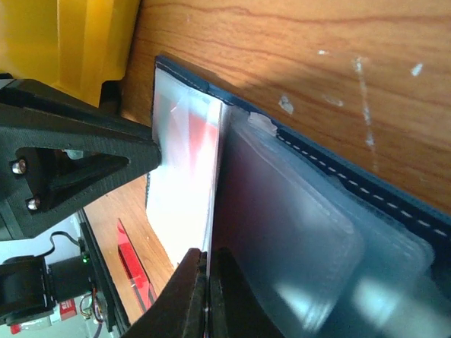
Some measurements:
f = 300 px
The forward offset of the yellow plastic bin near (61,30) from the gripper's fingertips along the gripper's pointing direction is 98 mm.
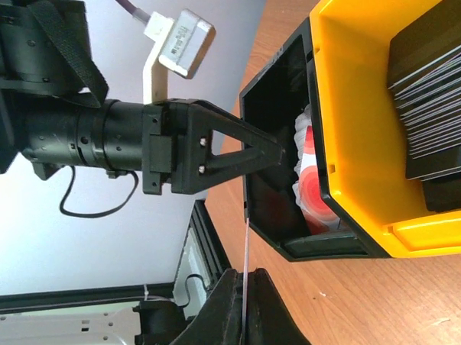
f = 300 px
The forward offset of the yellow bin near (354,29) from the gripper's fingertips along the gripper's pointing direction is 176 mm.
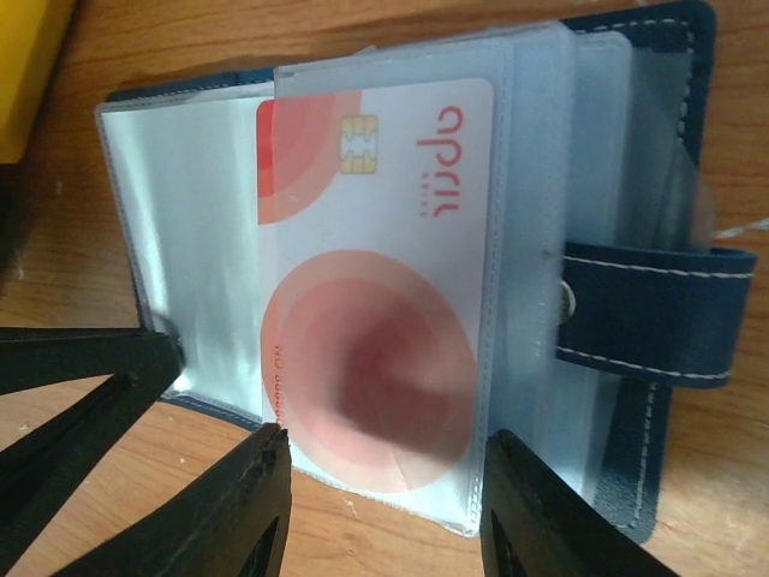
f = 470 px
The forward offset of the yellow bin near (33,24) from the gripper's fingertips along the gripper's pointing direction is 70 mm.
